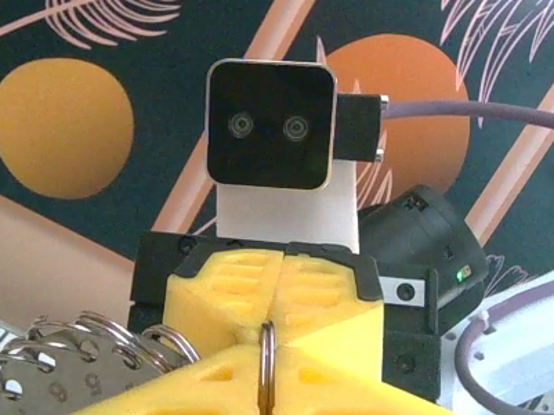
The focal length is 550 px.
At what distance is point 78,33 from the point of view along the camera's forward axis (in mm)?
628

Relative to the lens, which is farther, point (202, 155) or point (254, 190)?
point (202, 155)

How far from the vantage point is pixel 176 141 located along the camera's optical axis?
0.672 m

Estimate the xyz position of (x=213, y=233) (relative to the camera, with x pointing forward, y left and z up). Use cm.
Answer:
(70.7, 8.2, -3.2)

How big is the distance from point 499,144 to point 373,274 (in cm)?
61.9

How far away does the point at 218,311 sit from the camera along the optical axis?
0.110 metres

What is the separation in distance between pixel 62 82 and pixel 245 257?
1.887ft

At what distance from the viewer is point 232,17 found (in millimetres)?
632

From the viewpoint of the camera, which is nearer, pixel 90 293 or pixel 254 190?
pixel 254 190

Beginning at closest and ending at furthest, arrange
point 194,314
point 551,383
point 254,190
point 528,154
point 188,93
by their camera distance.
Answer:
point 194,314 → point 254,190 → point 551,383 → point 188,93 → point 528,154

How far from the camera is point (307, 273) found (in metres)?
0.142

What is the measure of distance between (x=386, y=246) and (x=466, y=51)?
1.603 feet

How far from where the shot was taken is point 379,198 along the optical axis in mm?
710

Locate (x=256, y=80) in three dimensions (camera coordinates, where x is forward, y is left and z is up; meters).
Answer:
(0.174, 0.007, 0.041)

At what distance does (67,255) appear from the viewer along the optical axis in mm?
704

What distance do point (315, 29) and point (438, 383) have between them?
0.538 metres

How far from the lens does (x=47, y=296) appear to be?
0.717m
